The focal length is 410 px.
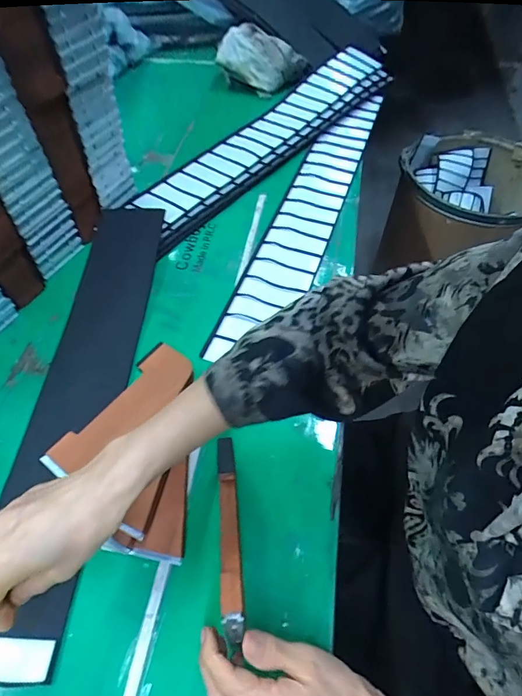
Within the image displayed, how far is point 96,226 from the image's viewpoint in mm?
616

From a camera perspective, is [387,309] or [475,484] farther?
[387,309]

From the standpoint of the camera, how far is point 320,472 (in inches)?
16.91

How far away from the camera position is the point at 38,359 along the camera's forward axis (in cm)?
50.1

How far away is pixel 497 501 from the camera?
0.231 metres

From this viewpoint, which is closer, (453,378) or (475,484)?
(475,484)

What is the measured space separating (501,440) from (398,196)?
0.928 metres

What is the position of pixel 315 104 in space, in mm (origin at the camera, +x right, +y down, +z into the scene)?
(108, -482, 811)

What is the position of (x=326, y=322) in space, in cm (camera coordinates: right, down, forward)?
(4.5, -1.8, 28.2)

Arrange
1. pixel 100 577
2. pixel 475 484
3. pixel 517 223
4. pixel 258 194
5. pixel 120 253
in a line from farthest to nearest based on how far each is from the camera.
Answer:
pixel 517 223 → pixel 258 194 → pixel 120 253 → pixel 100 577 → pixel 475 484

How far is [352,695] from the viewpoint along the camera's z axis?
0.932 ft

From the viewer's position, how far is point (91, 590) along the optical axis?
1.183ft

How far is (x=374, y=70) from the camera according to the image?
86.9cm

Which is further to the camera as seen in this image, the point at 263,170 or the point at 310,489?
the point at 263,170

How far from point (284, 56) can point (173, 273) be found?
0.581m

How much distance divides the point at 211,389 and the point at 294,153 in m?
0.611

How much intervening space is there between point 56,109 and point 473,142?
3.732ft

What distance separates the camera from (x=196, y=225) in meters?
0.639

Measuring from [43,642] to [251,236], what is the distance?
1.745ft

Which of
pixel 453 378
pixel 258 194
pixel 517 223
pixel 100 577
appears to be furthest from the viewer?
pixel 517 223

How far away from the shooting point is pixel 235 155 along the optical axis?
722 mm

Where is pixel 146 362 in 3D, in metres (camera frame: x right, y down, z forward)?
(-0.116, 0.014, 0.415)

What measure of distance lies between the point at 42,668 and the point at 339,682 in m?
0.237
